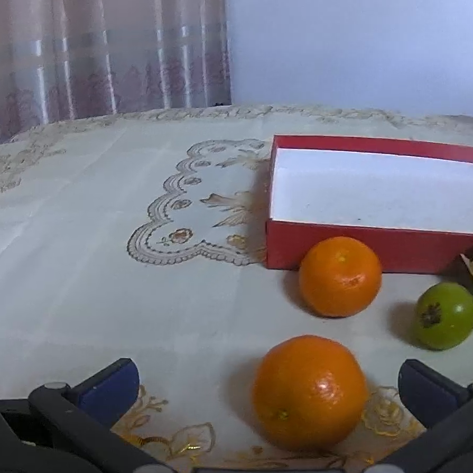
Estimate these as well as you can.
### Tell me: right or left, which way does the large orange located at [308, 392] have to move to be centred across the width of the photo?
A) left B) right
A

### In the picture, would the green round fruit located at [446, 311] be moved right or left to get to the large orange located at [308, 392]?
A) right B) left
B

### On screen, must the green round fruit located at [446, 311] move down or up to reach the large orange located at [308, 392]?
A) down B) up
A

